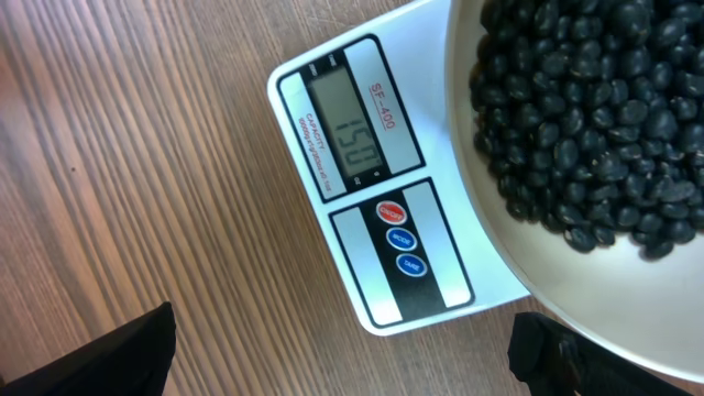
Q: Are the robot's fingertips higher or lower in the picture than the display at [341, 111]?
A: The robot's fingertips are lower in the picture.
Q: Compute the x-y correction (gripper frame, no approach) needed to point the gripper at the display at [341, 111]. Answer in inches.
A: It's 0.2 inches left and 1.4 inches up.
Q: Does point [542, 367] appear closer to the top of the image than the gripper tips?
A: No.
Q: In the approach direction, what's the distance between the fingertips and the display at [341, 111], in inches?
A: Looks like 4.1 inches.
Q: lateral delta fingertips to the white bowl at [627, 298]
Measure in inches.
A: 3.9 inches right, more or less.
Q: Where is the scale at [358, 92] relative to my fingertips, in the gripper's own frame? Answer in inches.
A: It's 0.2 inches right, 1.8 inches up and 4.1 inches forward.
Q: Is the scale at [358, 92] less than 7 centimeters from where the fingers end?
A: No
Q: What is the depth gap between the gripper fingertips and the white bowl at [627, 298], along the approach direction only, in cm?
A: Around 2.7 centimeters forward.
